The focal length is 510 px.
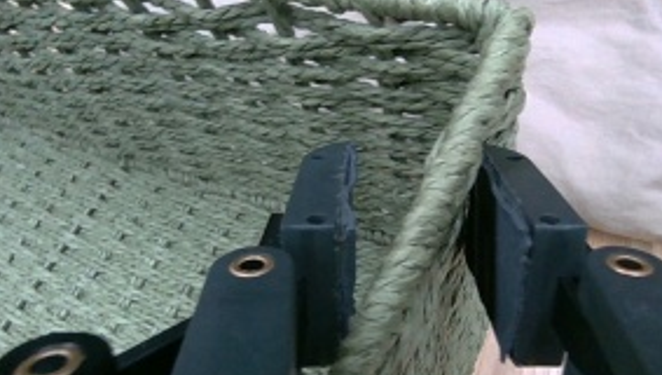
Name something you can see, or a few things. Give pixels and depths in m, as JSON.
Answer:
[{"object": "cloth", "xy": [597, 69], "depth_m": 0.210}]

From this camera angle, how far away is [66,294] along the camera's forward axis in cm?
23.4

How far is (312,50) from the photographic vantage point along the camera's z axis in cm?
15.8

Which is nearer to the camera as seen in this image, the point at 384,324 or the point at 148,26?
the point at 384,324

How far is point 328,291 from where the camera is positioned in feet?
0.267

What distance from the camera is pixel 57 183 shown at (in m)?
0.272

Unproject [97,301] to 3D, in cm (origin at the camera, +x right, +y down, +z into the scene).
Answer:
(-10.0, 4.9, 22.8)

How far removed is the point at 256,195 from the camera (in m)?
0.233

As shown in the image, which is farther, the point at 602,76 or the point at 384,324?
the point at 602,76

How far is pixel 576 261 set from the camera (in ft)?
0.245

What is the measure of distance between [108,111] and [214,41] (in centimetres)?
9.1

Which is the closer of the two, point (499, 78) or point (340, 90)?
point (499, 78)

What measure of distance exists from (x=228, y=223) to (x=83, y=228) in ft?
0.249

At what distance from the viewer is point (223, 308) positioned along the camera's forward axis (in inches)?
2.68

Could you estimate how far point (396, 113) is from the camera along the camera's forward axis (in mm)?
161

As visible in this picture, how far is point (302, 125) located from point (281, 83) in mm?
17

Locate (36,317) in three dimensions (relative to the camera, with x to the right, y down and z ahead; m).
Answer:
(-0.128, 0.057, 0.232)

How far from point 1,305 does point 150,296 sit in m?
0.073
